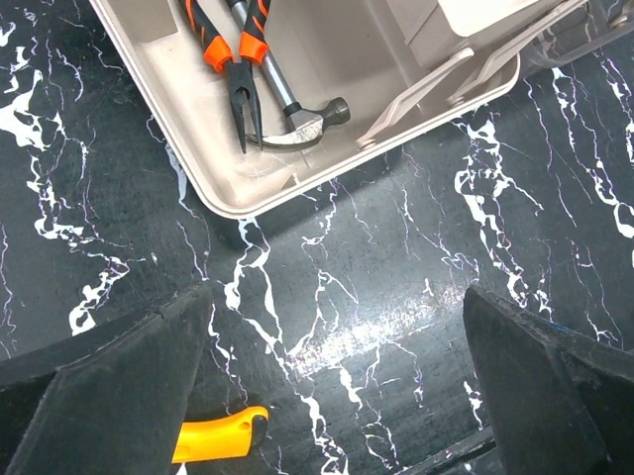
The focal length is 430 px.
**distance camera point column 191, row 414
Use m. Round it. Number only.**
0.32

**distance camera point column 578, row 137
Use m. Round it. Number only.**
0.39

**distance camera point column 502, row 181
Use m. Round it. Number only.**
0.38

